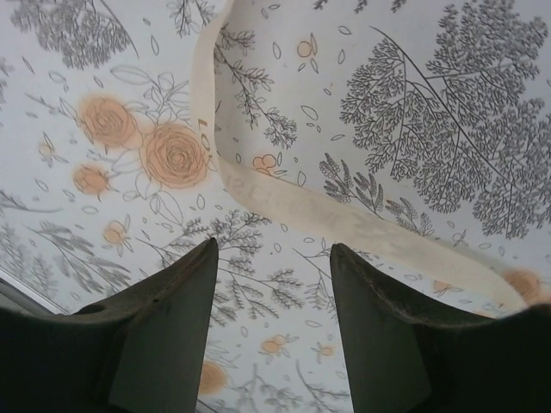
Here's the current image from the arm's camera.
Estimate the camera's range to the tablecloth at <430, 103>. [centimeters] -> I'd say 18.2 cm.
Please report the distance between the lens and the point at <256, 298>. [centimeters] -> About 23.7 cm from the camera.
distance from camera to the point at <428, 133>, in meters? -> It's 0.189 m away.
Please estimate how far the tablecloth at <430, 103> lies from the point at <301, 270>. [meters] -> I get 0.128 m.
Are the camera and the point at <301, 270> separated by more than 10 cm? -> Yes.
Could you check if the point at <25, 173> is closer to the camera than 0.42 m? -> Yes.
